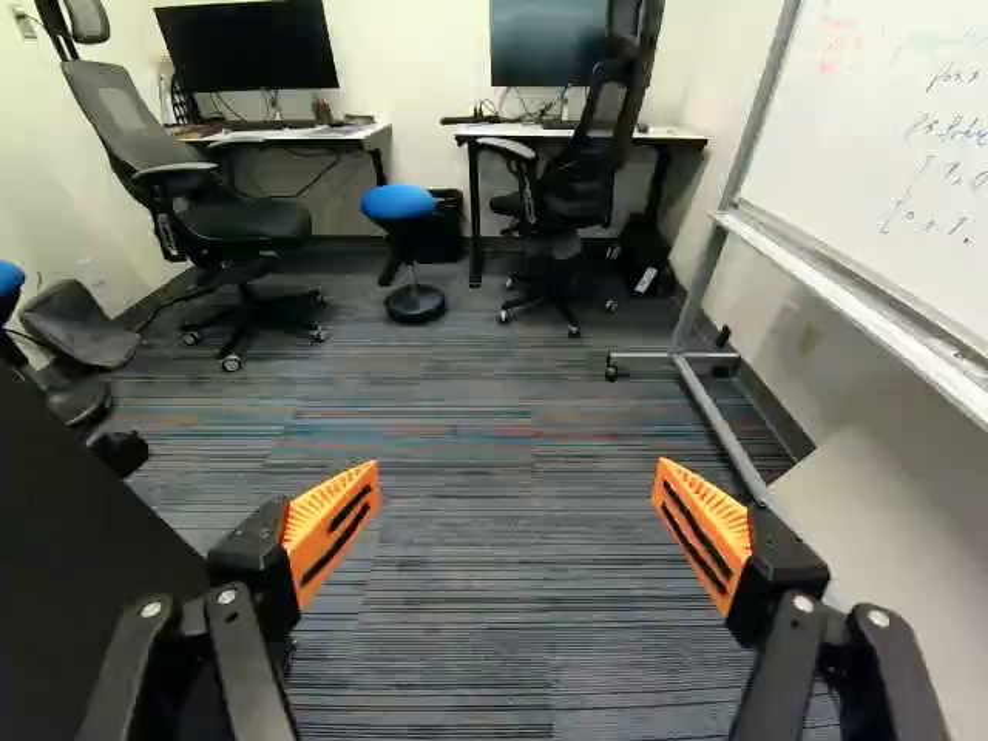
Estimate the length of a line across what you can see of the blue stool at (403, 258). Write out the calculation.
True span ≈ 62.6 cm
Edges: (395, 184), (411, 323)
Span in pixels = √((411 - 395)² + (323 - 184)²) = 140 px
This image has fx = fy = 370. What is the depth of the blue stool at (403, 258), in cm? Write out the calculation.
Distance from the camera = focal length × true span / span in pixels = 370 × 62.6 / 140 = 165.4 cm
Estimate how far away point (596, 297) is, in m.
2.142
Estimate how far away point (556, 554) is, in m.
0.994
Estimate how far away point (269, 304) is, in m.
1.807
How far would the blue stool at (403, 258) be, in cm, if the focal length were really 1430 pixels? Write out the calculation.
Distance from the camera = focal length × true span / span in pixels = 1430 × 62.6 / 140 = 639.4 cm
